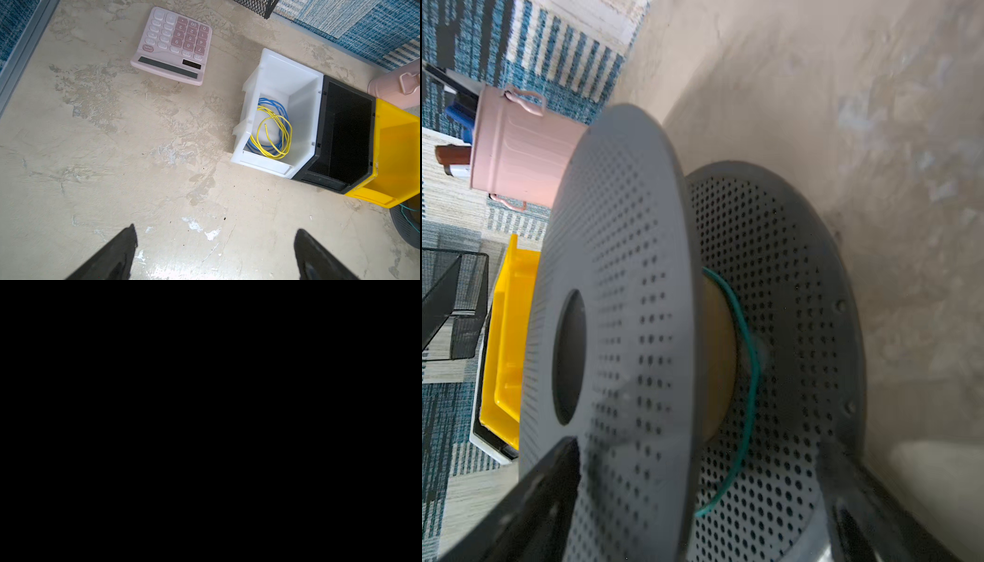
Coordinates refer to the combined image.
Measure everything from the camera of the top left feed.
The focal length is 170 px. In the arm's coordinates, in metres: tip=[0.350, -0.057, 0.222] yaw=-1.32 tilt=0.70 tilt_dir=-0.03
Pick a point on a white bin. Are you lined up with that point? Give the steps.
White bin: at (290, 74)
Where the gripper would land if it went straight down: (186, 199)
Gap right in the image ≈ 0.178 m
Gap up in the image ≈ 0.206 m
Image right, in the arm's axes = (cos(yaw), sin(yaw)) = (cos(-1.32), sin(-1.32)) = (0.248, -0.969)
Image up, in the arm's axes = (-sin(yaw), cos(yaw)) = (0.969, 0.248)
Move = gap right · image right + gap up · image up = 0.178 · (0.248, -0.969) + 0.206 · (0.969, 0.248) = (0.244, -0.121) m
New position = tip + move = (0.350, -0.057) + (0.244, -0.121) = (0.594, -0.178) m
Distance to move = √(0.244² + (-0.121)²) = 0.272 m
Lined up (within 0.02 m)? 0.272 ≥ 0.02, so no
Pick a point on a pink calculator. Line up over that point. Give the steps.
Pink calculator: at (174, 43)
Where the gripper would land if it went straight down: (186, 199)
Gap right in the image ≈ -0.031 m
Gap up in the image ≈ 0.259 m
Image right, in the arm's axes = (cos(yaw), sin(yaw)) = (cos(-1.32), sin(-1.32)) = (0.248, -0.969)
Image up, in the arm's axes = (-sin(yaw), cos(yaw)) = (0.969, 0.248)
Move = gap right · image right + gap up · image up = -0.031 · (0.248, -0.969) + 0.259 · (0.969, 0.248) = (0.243, 0.094) m
New position = tip + move = (0.350, -0.057) + (0.243, 0.094) = (0.593, 0.037) m
Distance to move = √(0.243² + 0.094²) = 0.261 m
Lined up to begin with (within 0.02 m)? 0.261 ≥ 0.02, so no
